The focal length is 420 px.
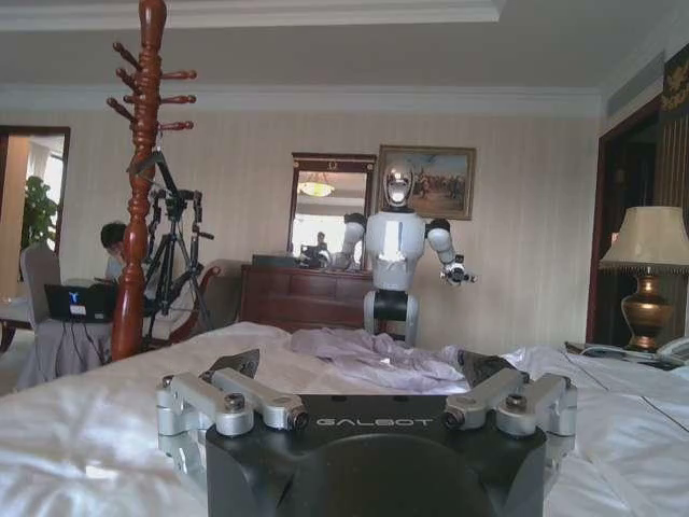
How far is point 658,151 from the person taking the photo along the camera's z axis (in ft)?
8.11

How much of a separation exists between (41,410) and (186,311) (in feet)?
7.97

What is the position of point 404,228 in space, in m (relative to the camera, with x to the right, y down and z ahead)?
(0.304, -0.153, 1.981)

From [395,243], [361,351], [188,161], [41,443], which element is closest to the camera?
[41,443]

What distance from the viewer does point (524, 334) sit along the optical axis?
11.168 feet

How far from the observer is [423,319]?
3558mm

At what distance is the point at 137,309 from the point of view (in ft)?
4.57

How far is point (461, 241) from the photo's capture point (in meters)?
3.52

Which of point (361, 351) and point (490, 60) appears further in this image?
point (490, 60)

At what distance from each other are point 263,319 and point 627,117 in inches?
118.27

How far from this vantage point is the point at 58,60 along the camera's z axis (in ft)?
11.61

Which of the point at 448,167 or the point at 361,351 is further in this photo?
the point at 448,167

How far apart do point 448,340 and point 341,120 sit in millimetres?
2120

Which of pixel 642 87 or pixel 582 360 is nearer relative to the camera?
pixel 582 360

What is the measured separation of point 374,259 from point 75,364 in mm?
1964

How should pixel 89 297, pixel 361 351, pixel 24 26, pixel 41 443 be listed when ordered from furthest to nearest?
pixel 24 26, pixel 89 297, pixel 361 351, pixel 41 443

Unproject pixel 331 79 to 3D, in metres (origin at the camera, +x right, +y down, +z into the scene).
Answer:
(-0.070, -1.540, 3.548)

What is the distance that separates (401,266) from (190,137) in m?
2.85

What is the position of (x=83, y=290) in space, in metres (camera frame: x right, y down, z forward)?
(-1.618, 0.182, 2.647)

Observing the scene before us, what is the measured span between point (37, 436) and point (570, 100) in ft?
12.95

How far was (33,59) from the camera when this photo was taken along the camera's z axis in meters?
3.55

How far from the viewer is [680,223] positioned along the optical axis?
2019 millimetres

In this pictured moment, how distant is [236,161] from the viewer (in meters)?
3.85
